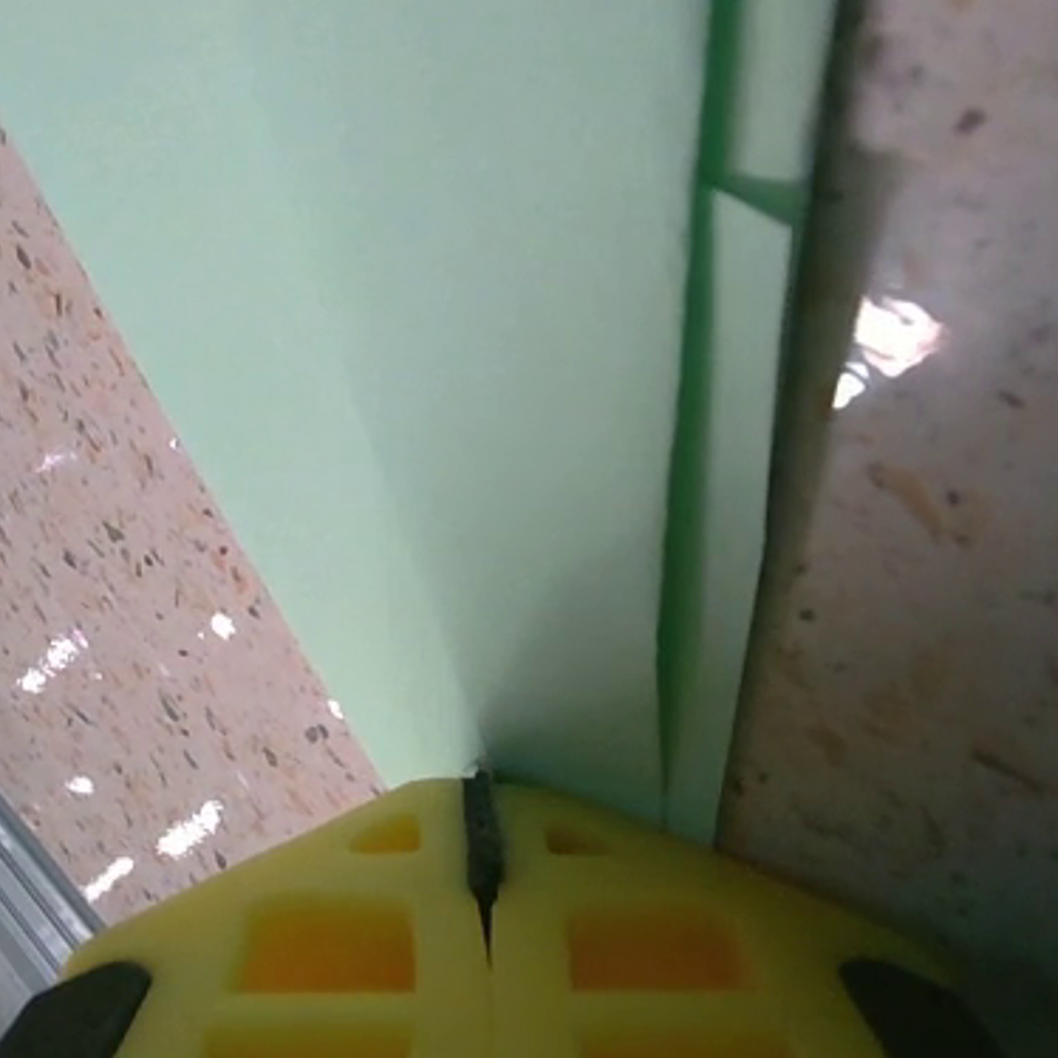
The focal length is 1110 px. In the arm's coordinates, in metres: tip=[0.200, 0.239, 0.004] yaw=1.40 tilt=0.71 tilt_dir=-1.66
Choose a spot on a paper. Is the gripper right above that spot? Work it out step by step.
Paper: pixel (422, 162)
Going straight down, the gripper lands at: (507, 830)
Offset right in the image ≈ -0.006 m
Offset up in the image ≈ 0.057 m
Image right, in the arm's axes = (cos(yaw), sin(yaw)) = (cos(1.40), sin(1.40)) = (0.170, 0.985)
Image up, in the arm's axes = (-sin(yaw), cos(yaw)) = (-0.985, 0.170)
Move = offset right * image right + offset up * image up = -0.006 * (0.170, 0.985) + 0.057 * (-0.985, 0.170) = (-0.057, 0.004) m
Target = tip + move = (0.200, 0.239) + (-0.057, 0.004) = (0.143, 0.243) m
Length of the move = sqrt((-0.057)^2 + 0.004^2) = 0.057 m
Lined up (within 0.02 m)? 0.057 >= 0.02, so no
